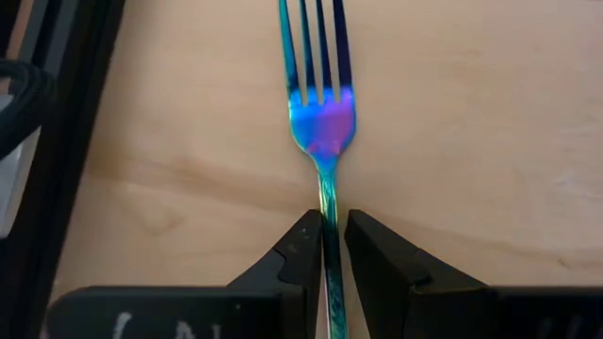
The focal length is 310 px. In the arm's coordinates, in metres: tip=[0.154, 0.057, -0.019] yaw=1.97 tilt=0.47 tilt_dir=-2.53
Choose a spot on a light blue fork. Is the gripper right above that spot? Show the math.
Light blue fork: at (322, 113)
Going straight down, the gripper lands at: (332, 225)
Error right in the picture ≈ -0.002 m
Error up in the picture ≈ 0.038 m
Picture right, in the arm's axes = (cos(yaw), sin(yaw)) = (cos(1.97), sin(1.97)) = (-0.389, 0.921)
Picture up, in the arm's axes = (-sin(yaw), cos(yaw)) = (-0.921, -0.389)
Move = error right × picture right + error up × picture up = -0.002 × (-0.389, 0.921) + 0.038 × (-0.921, -0.389) = (-0.034, -0.017) m
New position = tip + move = (0.154, 0.057) + (-0.034, -0.017) = (0.120, 0.040) m
Length of the move = √((-0.034)² + (-0.017)²) = 0.038 m
Lined up (within 0.02 m)? 0.038 ≥ 0.02, so no
